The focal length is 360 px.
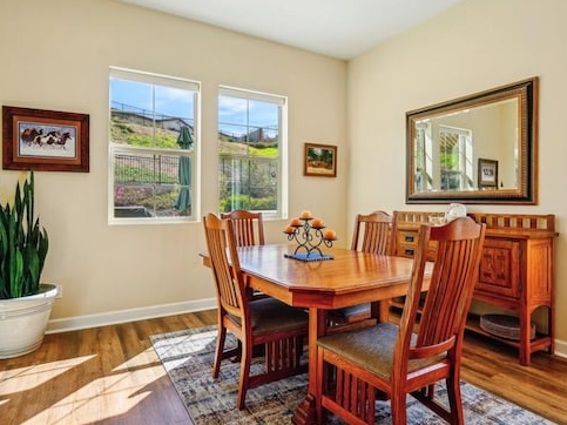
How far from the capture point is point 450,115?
3.33 metres

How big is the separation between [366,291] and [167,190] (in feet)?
8.14

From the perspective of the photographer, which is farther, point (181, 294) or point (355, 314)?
point (181, 294)

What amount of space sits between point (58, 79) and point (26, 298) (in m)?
1.75

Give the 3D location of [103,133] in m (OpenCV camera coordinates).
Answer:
(-1.57, -0.69, 3.12)

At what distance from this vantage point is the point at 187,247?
352 centimetres

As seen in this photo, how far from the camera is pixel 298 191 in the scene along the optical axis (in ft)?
13.8

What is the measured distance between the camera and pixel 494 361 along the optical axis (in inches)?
97.9

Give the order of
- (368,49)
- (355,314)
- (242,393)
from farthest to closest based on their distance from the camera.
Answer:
(368,49)
(355,314)
(242,393)

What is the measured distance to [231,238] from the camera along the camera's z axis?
1807mm

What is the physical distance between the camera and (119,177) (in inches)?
129

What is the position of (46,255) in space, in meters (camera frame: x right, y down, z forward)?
(-1.87, 0.34, 2.83)

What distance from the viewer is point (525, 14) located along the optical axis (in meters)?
2.75

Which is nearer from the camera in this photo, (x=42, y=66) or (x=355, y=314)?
(x=355, y=314)

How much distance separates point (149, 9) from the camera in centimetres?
328

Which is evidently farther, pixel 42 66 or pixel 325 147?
pixel 325 147

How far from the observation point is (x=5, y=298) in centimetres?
244

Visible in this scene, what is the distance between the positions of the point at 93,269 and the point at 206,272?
1015mm

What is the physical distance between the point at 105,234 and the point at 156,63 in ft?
5.33

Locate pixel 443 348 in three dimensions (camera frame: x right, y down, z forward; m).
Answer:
(0.65, 0.55, 1.49)

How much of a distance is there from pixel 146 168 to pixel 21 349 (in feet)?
5.64

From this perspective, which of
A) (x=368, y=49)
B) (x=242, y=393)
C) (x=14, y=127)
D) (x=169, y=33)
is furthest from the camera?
(x=368, y=49)

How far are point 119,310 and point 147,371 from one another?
1092 millimetres
